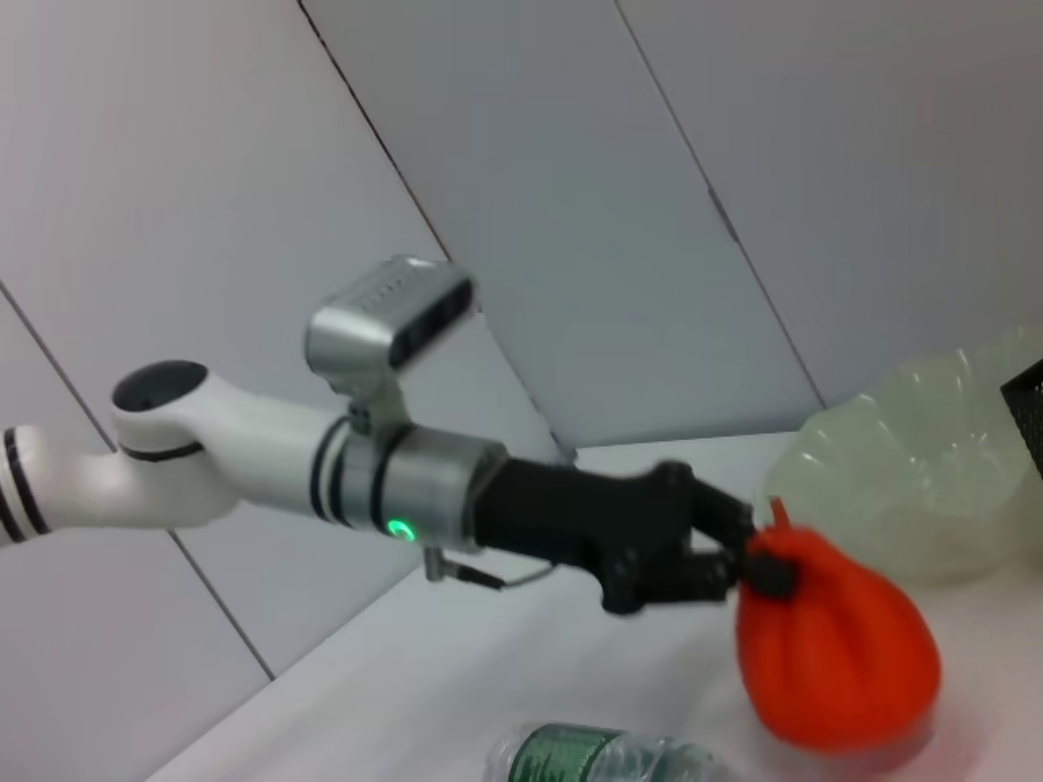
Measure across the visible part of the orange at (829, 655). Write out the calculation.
Actual size ≈ 8.6 cm
Edges: (741, 593), (920, 720)
Apparent size = sqrt((920 - 741)^2 + (720 - 593)^2) = 219 px
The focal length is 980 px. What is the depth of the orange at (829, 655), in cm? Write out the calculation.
Depth = focal length * actual size / apparent size = 980 * 8.6 / 219 = 38.5 cm
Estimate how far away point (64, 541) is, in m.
0.86
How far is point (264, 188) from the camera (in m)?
0.98
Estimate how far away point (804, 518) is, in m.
0.58
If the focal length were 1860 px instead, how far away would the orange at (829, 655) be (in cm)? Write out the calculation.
Depth = focal length * actual size / apparent size = 1860 * 8.6 / 219 = 73.0 cm
